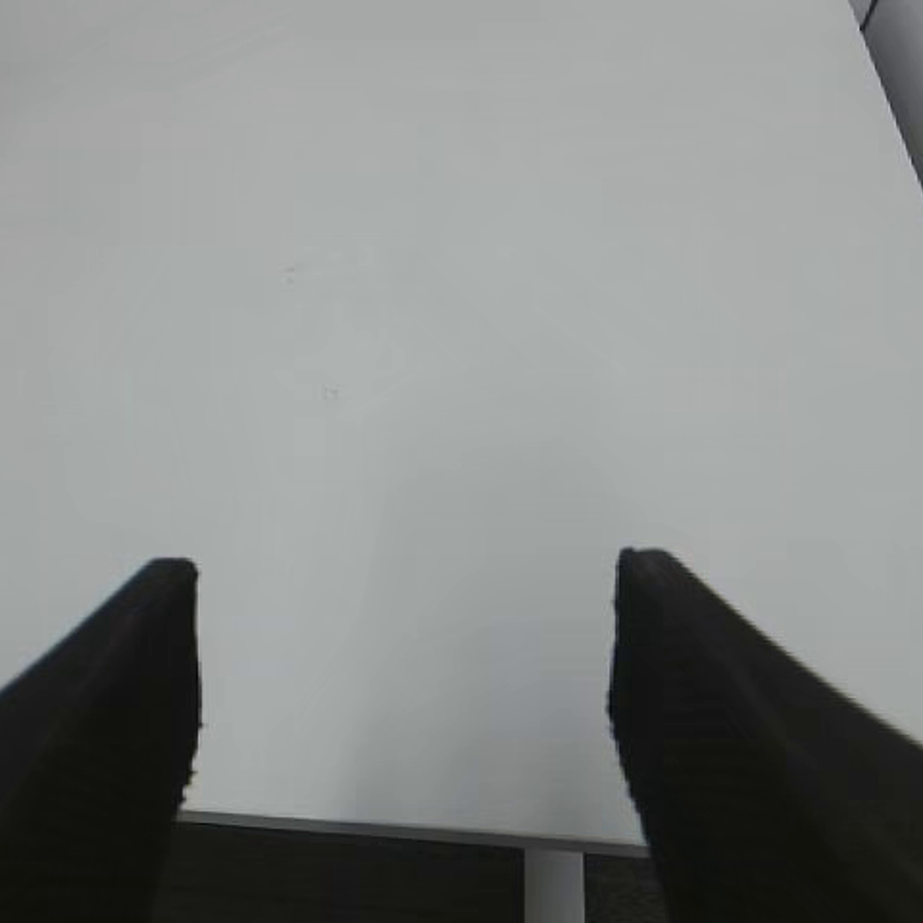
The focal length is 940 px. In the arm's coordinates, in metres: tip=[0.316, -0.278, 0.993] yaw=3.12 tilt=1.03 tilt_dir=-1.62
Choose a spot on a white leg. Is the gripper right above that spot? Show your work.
White leg: at (552, 873)
Going straight down, the gripper lands at: (375, 903)
Error right in the picture: about 0.064 m
Error up in the picture: about 0.012 m
Picture right, in the arm's axes = (cos(yaw), sin(yaw)) = (cos(3.12), sin(3.12)) = (-1.000, 0.022)
Picture up, in the arm's axes = (-sin(yaw), cos(yaw)) = (-0.022, -1.000)
Move = error right * picture right + error up * picture up = 0.064 * (-1.000, 0.022) + 0.012 * (-0.022, -1.000) = (-0.064, -0.011) m
New position = tip + move = (0.316, -0.278) + (-0.064, -0.011) = (0.252, -0.289) m
Length of the move = sqrt((-0.064)^2 + (-0.011)^2) = 0.065 m
Lined up (within 0.02 m)? 0.065 >= 0.02, so no
